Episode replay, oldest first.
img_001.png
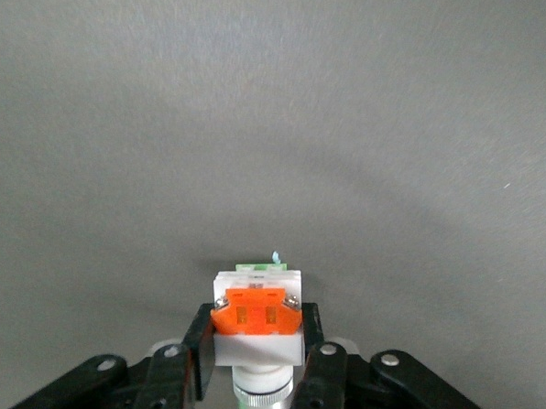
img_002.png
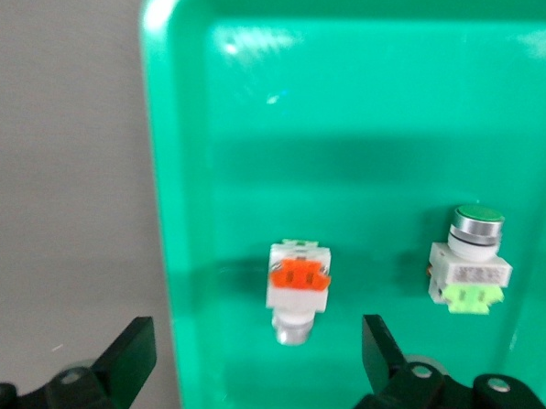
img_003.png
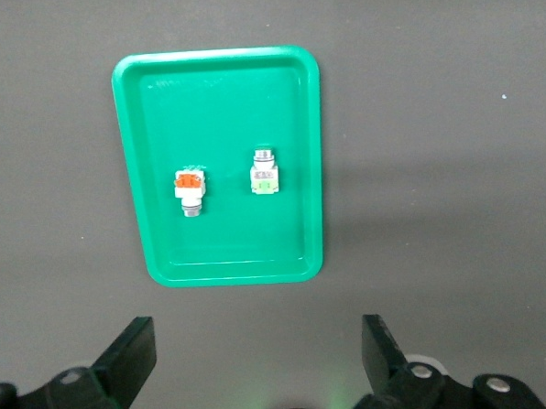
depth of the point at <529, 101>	0.47 m
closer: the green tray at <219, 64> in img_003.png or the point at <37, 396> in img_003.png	the point at <37, 396> in img_003.png
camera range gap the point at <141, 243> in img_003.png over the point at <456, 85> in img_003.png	0.09 m
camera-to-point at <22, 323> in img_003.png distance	0.61 m
